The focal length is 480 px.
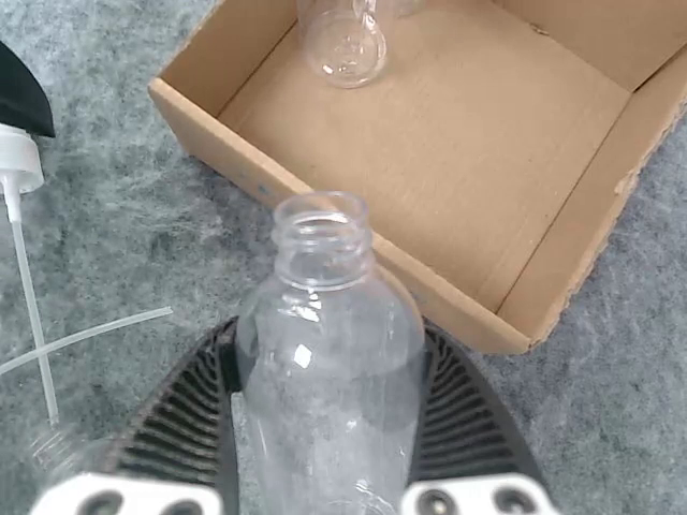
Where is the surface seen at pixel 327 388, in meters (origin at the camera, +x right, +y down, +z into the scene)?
(-0.006, 0.032, 0.118)

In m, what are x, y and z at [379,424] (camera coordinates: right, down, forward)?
(0.006, 0.041, 0.121)

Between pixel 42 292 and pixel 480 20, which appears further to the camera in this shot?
pixel 480 20

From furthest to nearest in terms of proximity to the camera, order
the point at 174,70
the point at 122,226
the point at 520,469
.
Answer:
the point at 122,226, the point at 174,70, the point at 520,469

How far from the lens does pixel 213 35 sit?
18.7 cm

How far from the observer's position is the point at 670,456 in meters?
0.208

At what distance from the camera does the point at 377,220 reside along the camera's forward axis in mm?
220

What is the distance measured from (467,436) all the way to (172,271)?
154mm

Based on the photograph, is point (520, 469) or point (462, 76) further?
point (462, 76)

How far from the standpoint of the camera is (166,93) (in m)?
0.167

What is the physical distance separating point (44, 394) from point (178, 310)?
61 millimetres

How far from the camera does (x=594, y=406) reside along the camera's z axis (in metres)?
0.210

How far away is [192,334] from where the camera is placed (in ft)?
0.663

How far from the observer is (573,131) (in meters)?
0.236

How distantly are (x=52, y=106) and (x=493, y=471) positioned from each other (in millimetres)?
238

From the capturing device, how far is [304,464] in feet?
0.408

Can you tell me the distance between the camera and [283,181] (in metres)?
0.163

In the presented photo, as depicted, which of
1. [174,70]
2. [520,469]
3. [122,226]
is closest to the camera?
[520,469]

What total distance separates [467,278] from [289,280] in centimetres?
11.9

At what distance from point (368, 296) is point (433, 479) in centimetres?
4.6

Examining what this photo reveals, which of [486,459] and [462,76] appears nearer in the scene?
[486,459]

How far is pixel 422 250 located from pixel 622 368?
102 mm

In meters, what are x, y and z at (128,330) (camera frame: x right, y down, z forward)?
(-0.093, 0.030, 0.201)
